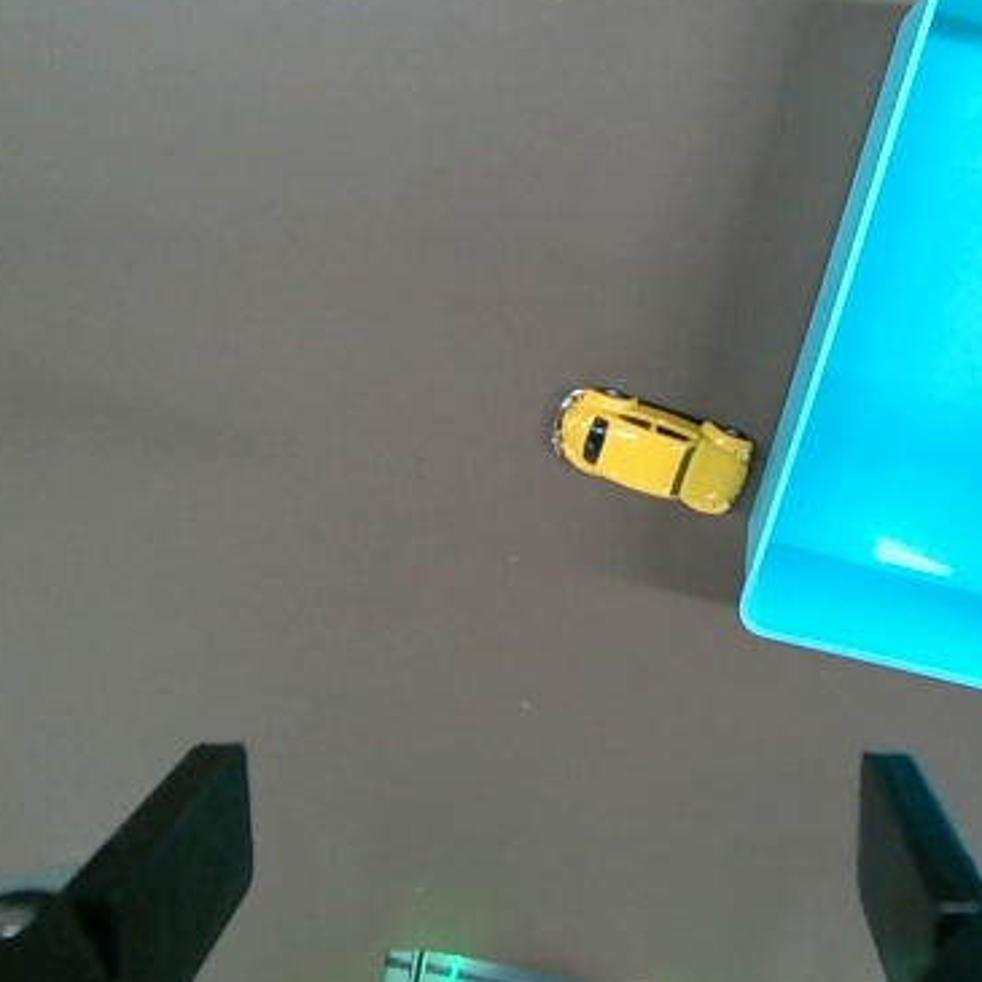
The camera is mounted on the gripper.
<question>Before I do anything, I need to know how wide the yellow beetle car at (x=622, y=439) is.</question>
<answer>Roughly 4 centimeters</answer>
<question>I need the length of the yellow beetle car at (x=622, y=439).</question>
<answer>Roughly 11 centimeters</answer>
